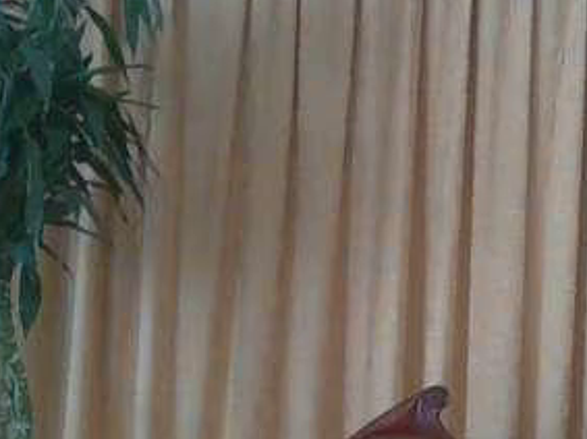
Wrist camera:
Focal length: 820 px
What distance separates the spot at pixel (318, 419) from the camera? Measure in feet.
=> 7.7
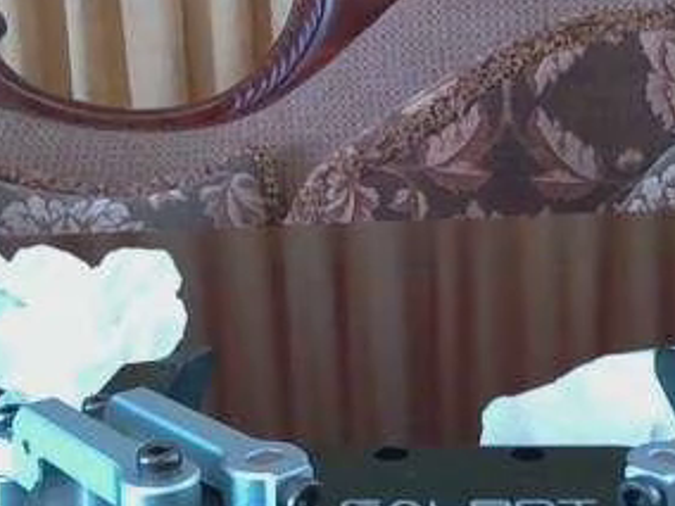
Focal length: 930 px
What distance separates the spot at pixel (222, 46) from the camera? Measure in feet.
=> 6.9
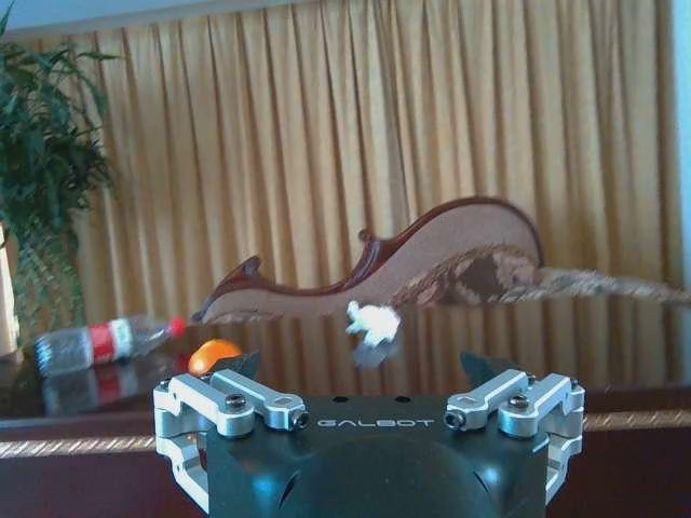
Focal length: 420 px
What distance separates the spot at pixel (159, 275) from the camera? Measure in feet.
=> 8.7
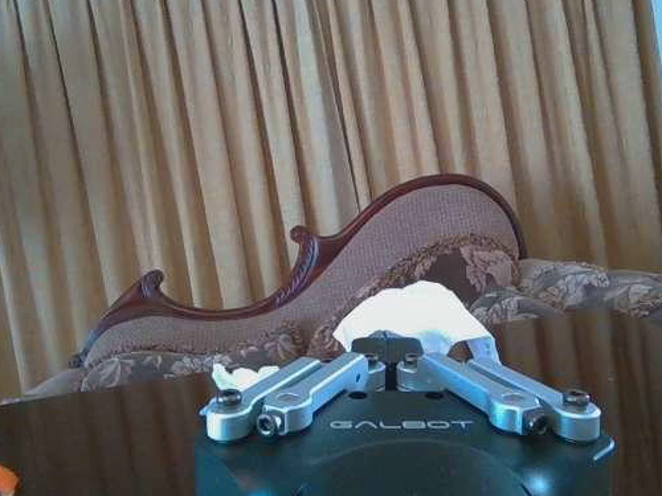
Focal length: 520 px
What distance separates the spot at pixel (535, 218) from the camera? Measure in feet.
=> 7.9
